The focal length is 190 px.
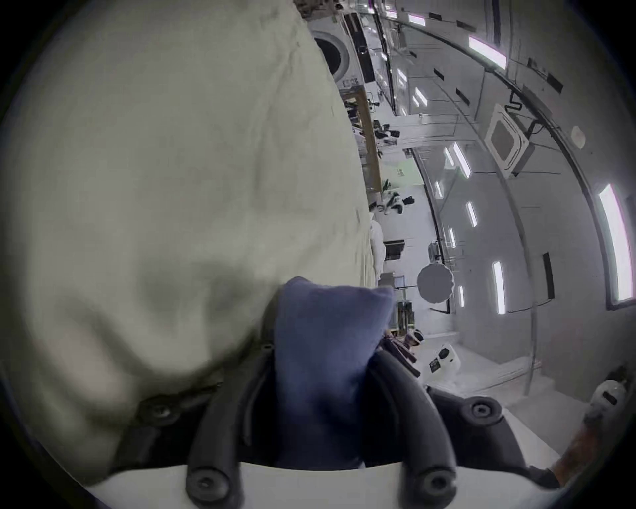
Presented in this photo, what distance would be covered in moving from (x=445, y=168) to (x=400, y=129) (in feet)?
12.668

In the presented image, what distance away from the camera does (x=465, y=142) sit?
4.961 meters

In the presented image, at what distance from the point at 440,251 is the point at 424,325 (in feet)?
12.316

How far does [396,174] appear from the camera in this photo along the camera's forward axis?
482.3 cm

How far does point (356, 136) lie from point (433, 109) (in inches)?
181.95

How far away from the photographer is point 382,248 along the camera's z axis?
2.844ft

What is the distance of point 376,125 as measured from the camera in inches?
166.51

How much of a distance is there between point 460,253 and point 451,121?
5741mm

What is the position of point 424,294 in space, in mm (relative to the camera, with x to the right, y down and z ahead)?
(2198, 816, 3461)

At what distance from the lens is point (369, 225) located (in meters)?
0.781

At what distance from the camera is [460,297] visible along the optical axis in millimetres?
7330

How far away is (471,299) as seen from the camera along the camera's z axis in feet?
21.845

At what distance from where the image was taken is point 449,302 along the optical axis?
25.370 ft

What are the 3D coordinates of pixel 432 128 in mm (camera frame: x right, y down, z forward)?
(4046, -4489, 4923)

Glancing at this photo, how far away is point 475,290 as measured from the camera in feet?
21.111

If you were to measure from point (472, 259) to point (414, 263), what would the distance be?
2797 mm

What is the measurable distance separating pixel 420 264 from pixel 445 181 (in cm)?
437.3

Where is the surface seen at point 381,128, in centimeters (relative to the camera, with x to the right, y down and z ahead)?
(153.9, -306.1, 375.2)
